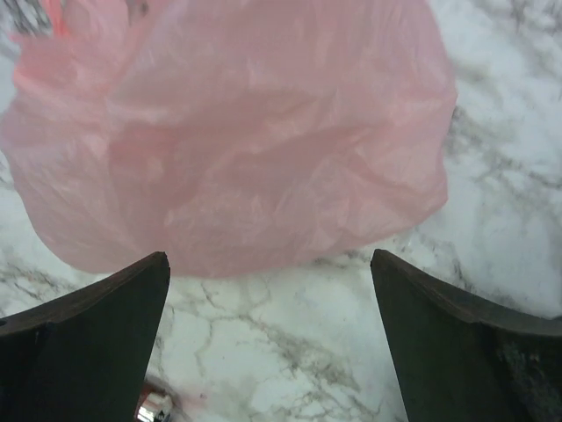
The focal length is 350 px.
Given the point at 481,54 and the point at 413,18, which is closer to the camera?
the point at 413,18

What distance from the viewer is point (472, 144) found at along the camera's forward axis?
12.81 inches

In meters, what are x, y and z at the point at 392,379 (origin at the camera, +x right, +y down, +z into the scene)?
(0.104, 0.160, 0.328)

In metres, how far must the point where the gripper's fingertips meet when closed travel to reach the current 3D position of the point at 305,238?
0.120

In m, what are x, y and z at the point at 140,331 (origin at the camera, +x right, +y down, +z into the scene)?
(-0.049, 0.040, 0.118)

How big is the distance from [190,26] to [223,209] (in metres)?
0.121

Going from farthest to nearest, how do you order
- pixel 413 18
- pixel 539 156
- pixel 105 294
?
pixel 539 156
pixel 413 18
pixel 105 294

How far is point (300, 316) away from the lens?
13.24 inches

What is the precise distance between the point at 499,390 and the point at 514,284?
31.4cm

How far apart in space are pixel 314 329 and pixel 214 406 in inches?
5.04

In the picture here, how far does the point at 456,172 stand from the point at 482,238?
0.067 metres

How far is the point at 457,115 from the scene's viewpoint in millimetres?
327

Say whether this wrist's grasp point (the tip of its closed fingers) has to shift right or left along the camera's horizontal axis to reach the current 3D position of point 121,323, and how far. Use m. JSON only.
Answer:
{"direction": "left", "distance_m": 0.043}

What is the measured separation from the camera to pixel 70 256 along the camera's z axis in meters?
0.262

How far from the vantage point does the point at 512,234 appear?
0.321m

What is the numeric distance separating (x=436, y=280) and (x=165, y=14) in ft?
0.523

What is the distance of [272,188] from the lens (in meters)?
0.248

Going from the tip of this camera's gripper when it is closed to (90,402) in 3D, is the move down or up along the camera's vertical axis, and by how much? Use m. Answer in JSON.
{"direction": "down", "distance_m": 0.029}

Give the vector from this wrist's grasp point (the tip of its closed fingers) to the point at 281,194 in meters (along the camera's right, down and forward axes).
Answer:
(0.005, -0.033, 0.102)

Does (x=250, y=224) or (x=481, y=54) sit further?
(x=481, y=54)

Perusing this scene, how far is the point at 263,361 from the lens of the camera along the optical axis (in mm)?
339

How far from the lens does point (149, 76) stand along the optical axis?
0.566ft

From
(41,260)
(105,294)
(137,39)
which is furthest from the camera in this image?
(41,260)

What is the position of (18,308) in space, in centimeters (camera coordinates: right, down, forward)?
(-28.0, 10.0, 36.0)

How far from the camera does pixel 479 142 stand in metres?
0.325

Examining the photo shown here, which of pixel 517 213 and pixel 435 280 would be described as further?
pixel 517 213

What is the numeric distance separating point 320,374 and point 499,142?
0.279 meters
